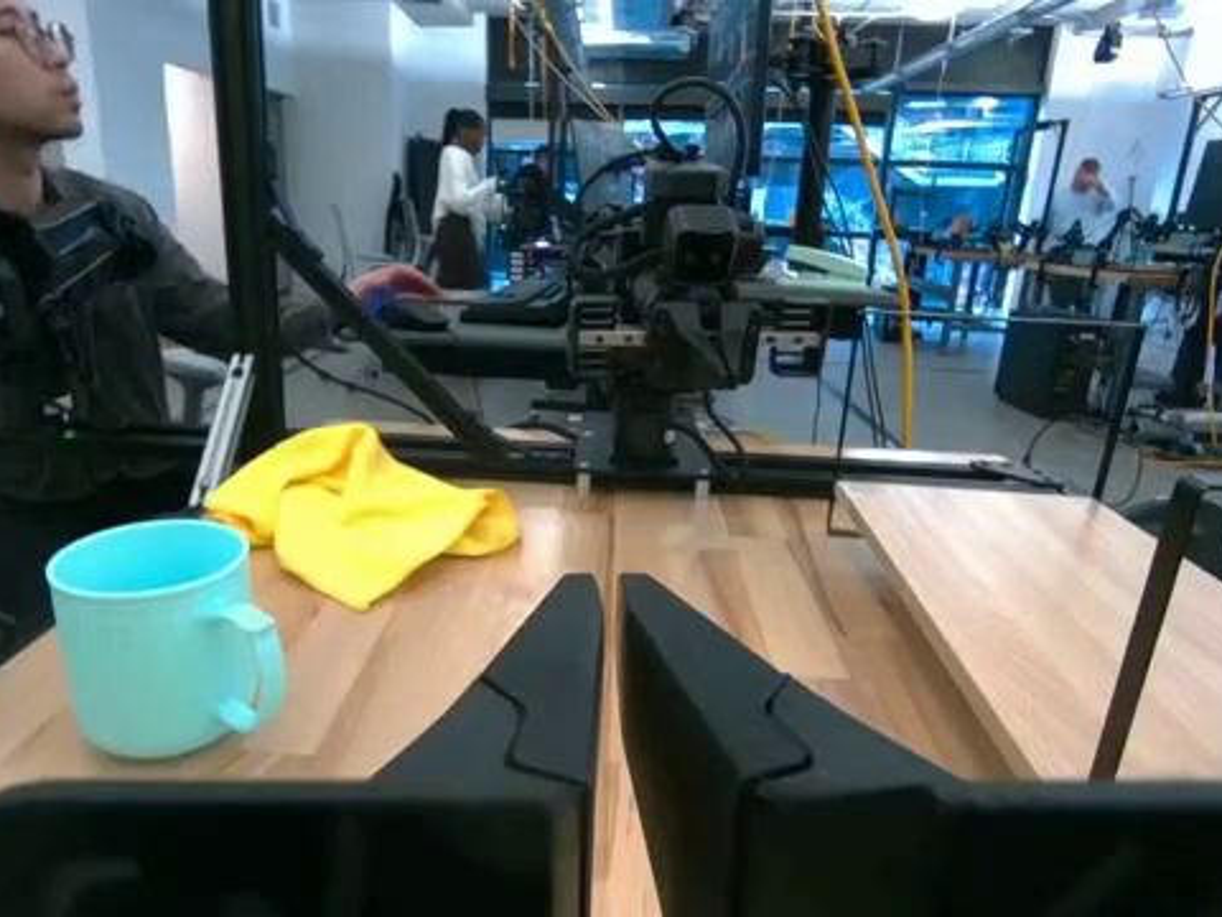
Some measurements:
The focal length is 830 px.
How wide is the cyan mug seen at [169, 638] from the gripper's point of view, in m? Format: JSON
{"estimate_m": 0.090}
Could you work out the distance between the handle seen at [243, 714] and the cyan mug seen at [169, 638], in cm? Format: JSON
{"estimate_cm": 4.8}
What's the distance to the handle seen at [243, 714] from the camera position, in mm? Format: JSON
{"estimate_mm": 367}
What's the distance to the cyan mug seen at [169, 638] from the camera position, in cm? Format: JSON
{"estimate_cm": 35.1}
